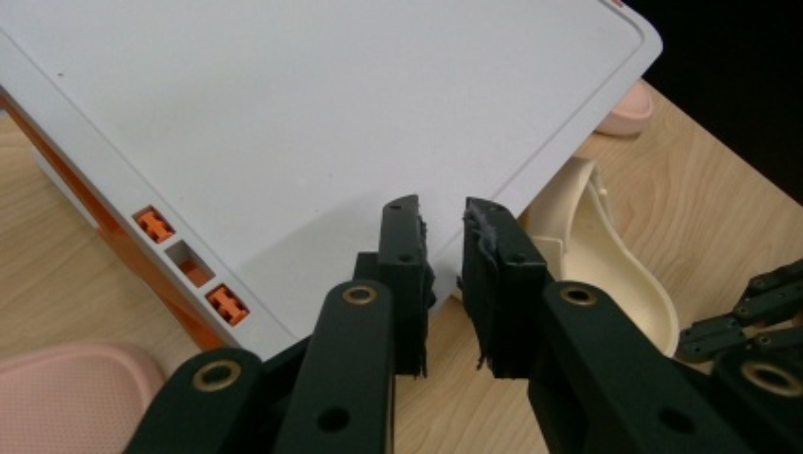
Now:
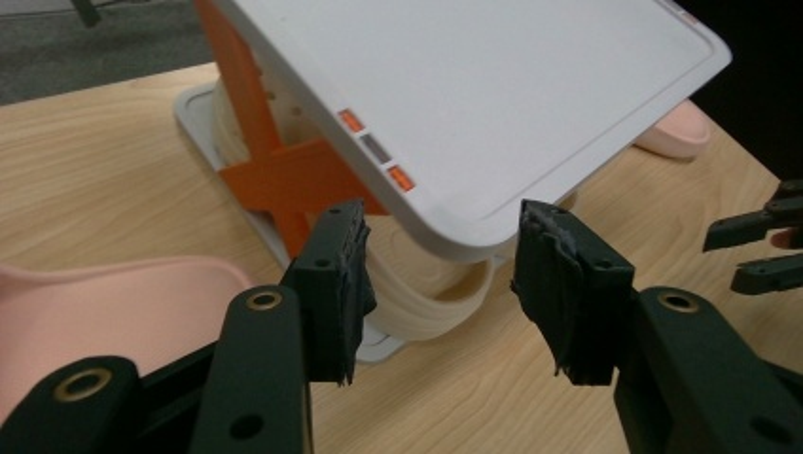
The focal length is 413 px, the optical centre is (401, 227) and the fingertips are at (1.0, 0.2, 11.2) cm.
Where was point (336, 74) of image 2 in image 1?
[140, 151]
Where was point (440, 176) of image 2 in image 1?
[297, 279]
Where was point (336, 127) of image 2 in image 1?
[136, 236]
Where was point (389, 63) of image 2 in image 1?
[222, 121]
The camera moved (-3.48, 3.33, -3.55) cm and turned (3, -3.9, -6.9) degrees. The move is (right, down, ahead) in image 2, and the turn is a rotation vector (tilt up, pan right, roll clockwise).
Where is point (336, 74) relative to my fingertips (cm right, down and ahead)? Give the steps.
In image 1: (140, 151)
Lens distortion: small
With the camera's turn undone = (140, 151) rotated by (-3, 3.9, 6.9) degrees = (189, 148)
Disparity in x = 189 - 336 = -147 px
Pixels from centre = 189 - 401 = -212 px
Depth = (focal length × move right - pixels from centre × move ahead) / disparity = (413 × (-3.48) - (-212) × (-3.55)) / (-147) = (-1437.24 - 752.6) / (-147) = -2189.84 / (-147) = 14.9 cm
Right of the camera = (x - centre x) × depth / focal length = (336 - 401) × 14.9 / 413 = -2.3 cm
Down from the camera = (y - centre y) × depth / focal length = (74 - 227) × 14.9 / 413 = -5.5 cm
Offset = (right, down, depth) - fingertips = (-2.3, -5.5, 14.9) - (1.0, 0.2, 11.2) = (-3.3, -5.7, 3.7) cm
Would the fingertips close on that exact spot? no
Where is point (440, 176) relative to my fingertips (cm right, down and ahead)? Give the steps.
In image 1: (297, 279)
Lens distortion: small
With the camera's turn undone = (297, 279) rotated by (-3, 3.9, 6.9) degrees = (319, 289)
Disparity in x = 319 - 440 = -121 px
Pixels from centre = 319 - 401 = -82 px
Depth = (focal length × move right - pixels from centre × move ahead) / disparity = (413 × (-3.48) - (-82) × (-3.55)) / (-121) = (-1437.24 - 291.1) / (-121) = -1728.34 / (-121) = 14.3 cm
Right of the camera = (x - centre x) × depth / focal length = (440 - 401) × 14.3 / 413 = 1.4 cm
Down from the camera = (y - centre y) × depth / focal length = (176 - 227) × 14.3 / 413 = -1.8 cm
Offset = (right, down, depth) - fingertips = (1.4, -1.8, 14.3) - (1.0, 0.2, 11.2) = (0.4, -2.0, 3.1) cm
Would the fingertips close on that exact spot? no
